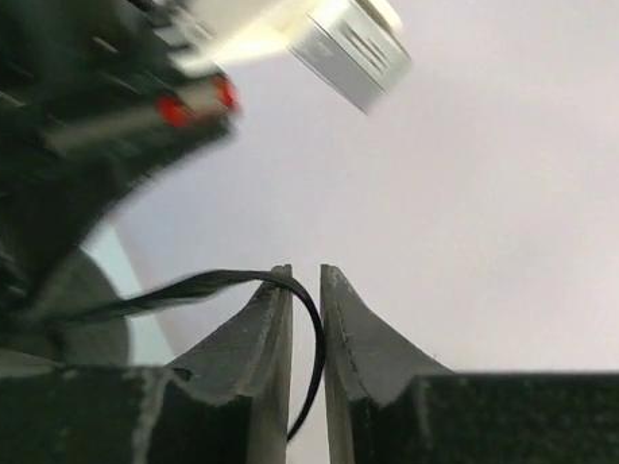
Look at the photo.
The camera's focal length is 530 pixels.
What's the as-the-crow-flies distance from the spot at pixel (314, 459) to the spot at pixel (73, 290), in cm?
~47.9 centimeters
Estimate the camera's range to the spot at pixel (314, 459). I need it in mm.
~601 millimeters
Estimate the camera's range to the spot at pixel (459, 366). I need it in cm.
~54.6 centimeters
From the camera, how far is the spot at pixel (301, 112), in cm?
~61.6 centimeters
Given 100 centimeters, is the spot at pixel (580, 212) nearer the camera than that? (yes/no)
yes
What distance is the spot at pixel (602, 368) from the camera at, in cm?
~49.8 centimeters
